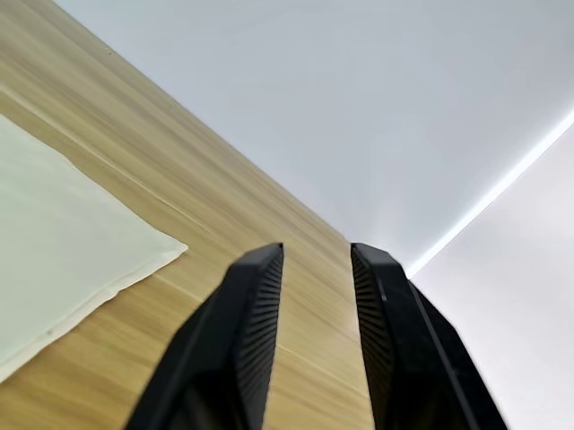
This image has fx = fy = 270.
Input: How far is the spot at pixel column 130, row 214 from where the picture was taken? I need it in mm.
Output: It's 252mm away.
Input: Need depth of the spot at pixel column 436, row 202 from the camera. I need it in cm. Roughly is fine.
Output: About 72cm.
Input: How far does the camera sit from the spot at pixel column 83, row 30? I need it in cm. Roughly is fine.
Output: 48cm or so.
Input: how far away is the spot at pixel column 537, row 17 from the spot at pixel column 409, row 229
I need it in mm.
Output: It's about 507mm.
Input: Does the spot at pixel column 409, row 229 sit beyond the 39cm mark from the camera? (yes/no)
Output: Yes.
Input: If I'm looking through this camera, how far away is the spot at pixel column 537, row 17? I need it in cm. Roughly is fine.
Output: The camera is 52cm from the spot at pixel column 537, row 17.
